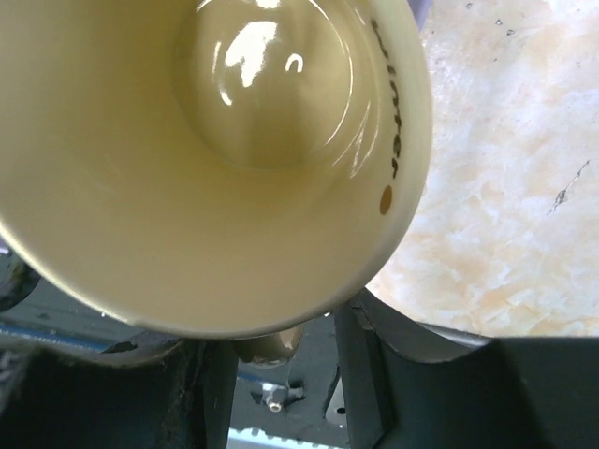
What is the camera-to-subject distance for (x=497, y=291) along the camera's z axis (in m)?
0.19

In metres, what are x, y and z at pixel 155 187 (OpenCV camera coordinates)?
(-0.041, -0.012, 0.105)

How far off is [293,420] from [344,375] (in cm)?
15.1

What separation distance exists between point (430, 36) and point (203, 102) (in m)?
0.09

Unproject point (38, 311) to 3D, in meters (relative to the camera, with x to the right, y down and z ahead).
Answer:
(-0.150, 0.049, 0.209)

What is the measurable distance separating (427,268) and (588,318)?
0.09 meters

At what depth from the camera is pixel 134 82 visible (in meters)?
0.10

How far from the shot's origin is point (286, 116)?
0.440 feet

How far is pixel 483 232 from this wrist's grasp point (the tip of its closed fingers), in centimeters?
9.4

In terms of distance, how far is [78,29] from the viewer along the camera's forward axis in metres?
0.09

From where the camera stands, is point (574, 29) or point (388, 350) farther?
point (574, 29)

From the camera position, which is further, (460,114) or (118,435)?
(460,114)

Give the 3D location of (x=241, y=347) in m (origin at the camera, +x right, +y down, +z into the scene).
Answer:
(-0.018, 0.036, 0.111)

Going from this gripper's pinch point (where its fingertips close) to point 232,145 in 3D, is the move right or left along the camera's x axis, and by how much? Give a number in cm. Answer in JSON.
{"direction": "left", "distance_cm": 2.1}

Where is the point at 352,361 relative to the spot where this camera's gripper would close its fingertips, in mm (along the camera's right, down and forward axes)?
(18, 15, -52)

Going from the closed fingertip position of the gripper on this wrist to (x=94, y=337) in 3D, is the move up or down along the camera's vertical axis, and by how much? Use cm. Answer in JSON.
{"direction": "down", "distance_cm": 4.5}

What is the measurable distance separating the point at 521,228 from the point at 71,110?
0.590 feet

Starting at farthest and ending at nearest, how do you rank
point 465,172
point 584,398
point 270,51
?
point 465,172
point 270,51
point 584,398

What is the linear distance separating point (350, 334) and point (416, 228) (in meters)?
0.09

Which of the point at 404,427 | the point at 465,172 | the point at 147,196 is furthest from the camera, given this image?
the point at 465,172

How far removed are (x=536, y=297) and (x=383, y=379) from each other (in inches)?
6.35

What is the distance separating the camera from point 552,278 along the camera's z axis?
0.593 ft

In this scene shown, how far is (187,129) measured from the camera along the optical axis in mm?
126

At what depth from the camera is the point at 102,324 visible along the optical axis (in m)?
0.21

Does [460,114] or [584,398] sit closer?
[584,398]

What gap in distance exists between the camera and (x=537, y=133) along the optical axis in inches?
5.81

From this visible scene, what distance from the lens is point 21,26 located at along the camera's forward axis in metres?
0.07
